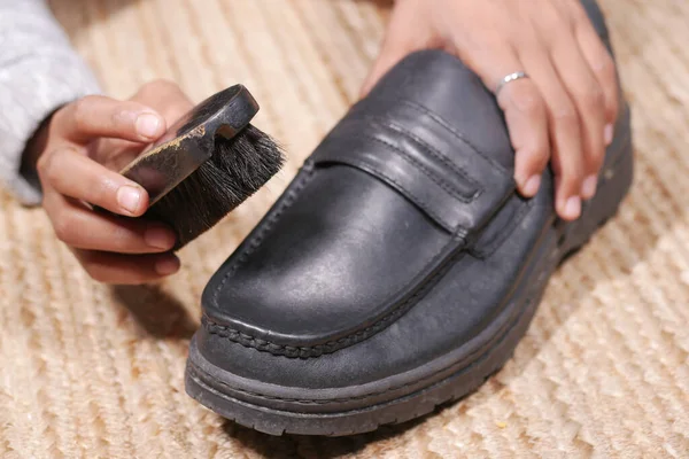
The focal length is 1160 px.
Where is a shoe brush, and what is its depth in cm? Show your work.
Pixel: (206, 164)
Edges: (152, 218), (257, 104)
Size in pixels = √((257 - 152)² + (218 - 104)²) = 155 px
Actual size ≈ 6.2 cm
Distance from the camera = focal length × actual size / size in pixels = 1160 × 6.2 / 155 = 46.4 cm
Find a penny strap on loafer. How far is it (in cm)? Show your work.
Pixel: (420, 162)
Edges: (340, 123), (501, 203)
Size in pixels = √((501 - 340)² + (203 - 123)²) = 180 px
Actual size ≈ 8.0 cm
Distance from the camera = focal length × actual size / size in pixels = 1160 × 8.0 / 180 = 51.6 cm
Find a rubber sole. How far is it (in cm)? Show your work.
Pixel: (450, 379)
Edges: (250, 427), (629, 183)
Size in pixels = √((629 - 250)² + (427 - 183)²) = 451 px
Actual size ≈ 19.5 cm
Distance from the camera = focal length × actual size / size in pixels = 1160 × 19.5 / 451 = 50.2 cm
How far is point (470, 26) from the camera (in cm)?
55.6
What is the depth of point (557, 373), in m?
0.536
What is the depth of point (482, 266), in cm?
51.5
